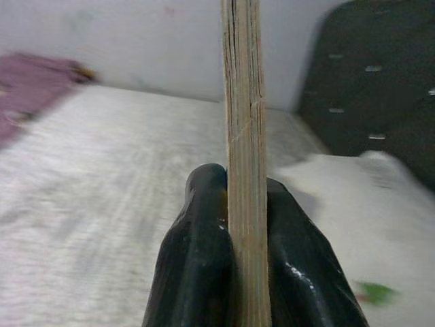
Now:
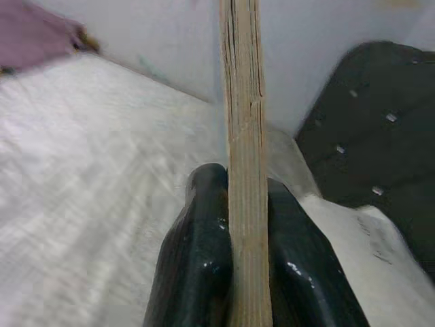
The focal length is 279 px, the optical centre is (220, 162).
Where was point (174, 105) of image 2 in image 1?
[175, 110]
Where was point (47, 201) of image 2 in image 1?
[92, 209]
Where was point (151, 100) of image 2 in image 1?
[154, 111]
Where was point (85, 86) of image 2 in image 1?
[95, 113]
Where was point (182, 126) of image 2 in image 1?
[187, 126]
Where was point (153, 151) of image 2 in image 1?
[167, 152]
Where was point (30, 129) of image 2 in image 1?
[61, 158]
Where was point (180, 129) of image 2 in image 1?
[186, 129]
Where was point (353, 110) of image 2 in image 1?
[338, 70]
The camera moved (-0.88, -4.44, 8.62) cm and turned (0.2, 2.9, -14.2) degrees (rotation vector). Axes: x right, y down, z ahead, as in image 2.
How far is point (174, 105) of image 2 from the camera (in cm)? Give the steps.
Same point in image 1: (175, 110)
Lens distortion: small
Corrected for the turn = (175, 110) rotated by (-0.2, -2.9, 14.2) degrees = (175, 99)
Disparity in y = 99 - 105 = -6 px, too small to triangulate
Estimated depth ≈ 117.0 cm
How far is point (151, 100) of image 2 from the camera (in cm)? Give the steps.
Same point in image 1: (154, 111)
Lens distortion: small
Corrected for the turn = (154, 111) rotated by (-0.2, -2.9, 14.2) degrees = (154, 95)
Disparity in y = 95 - 100 = -5 px, too small to triangulate
Estimated depth ≈ 111.4 cm
